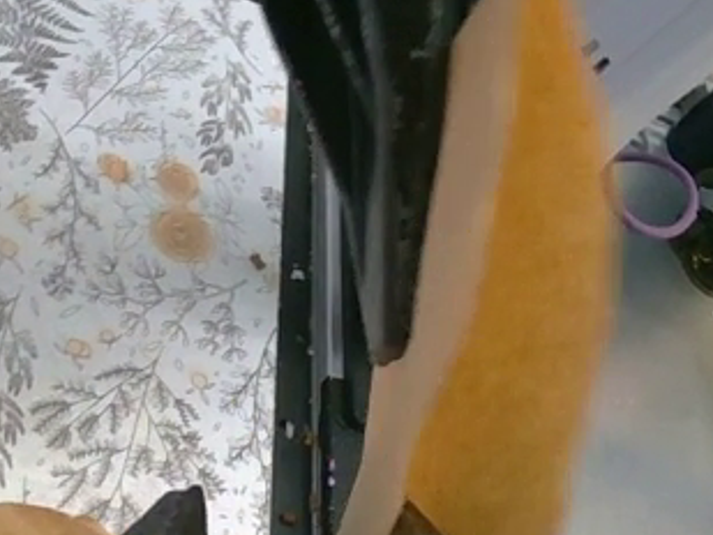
Q: The surface at column 545, row 317 vs the surface at column 275, row 427, which is nearer the lens?
A: the surface at column 545, row 317
Q: Depth ordering question: the surface at column 474, row 190 in front of the surface at column 640, row 192 relative to the camera? Reply YES or NO.
A: YES
Q: I'm trying to figure out if the surface at column 513, row 199 or the surface at column 294, row 494 is closer to the camera. Which?
A: the surface at column 513, row 199
Q: If I'm looking through this camera, how far away is the surface at column 121, row 296 in centimetres?
A: 54.1 cm
